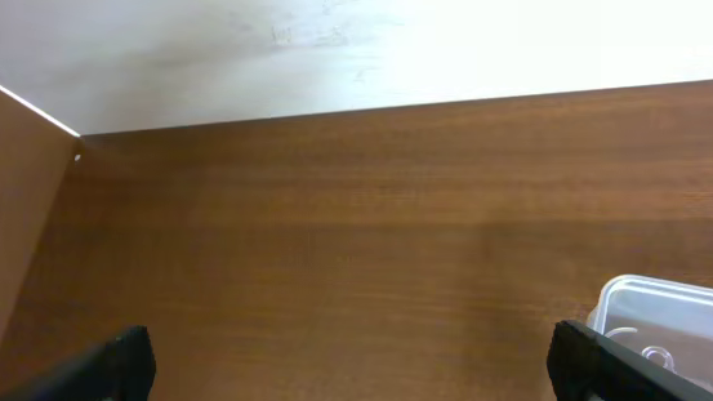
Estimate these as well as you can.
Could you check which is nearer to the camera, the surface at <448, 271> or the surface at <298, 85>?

Between the surface at <298, 85> and the surface at <448, 271>, the nearer to the camera turns out to be the surface at <448, 271>.

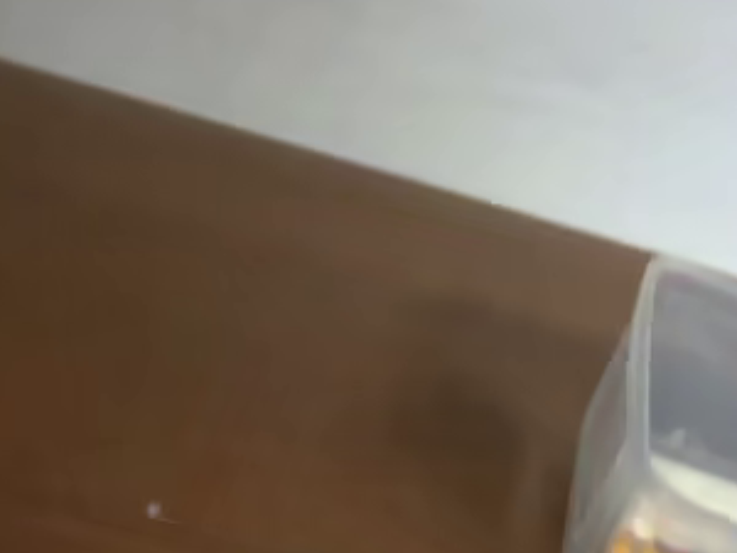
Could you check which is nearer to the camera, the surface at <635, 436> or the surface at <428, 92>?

Between the surface at <428, 92> and the surface at <635, 436>, the nearer to the camera turns out to be the surface at <635, 436>.

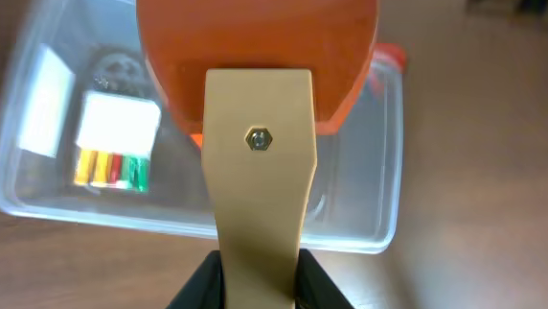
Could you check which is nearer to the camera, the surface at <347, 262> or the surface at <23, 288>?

Between the surface at <23, 288> and the surface at <347, 262>, the nearer to the camera turns out to be the surface at <23, 288>.

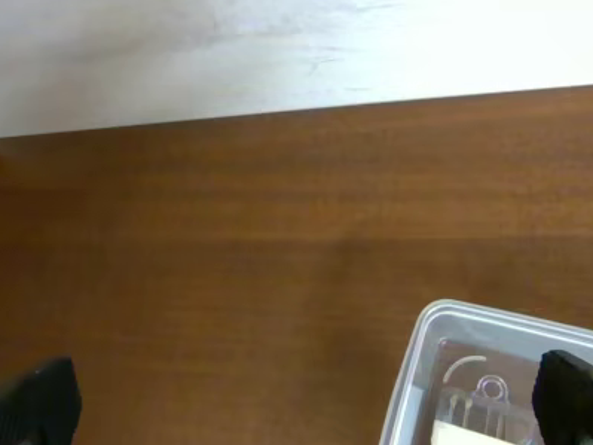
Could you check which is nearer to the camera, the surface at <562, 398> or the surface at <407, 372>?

Between the surface at <407, 372> and the surface at <562, 398>, the nearer to the camera turns out to be the surface at <562, 398>.

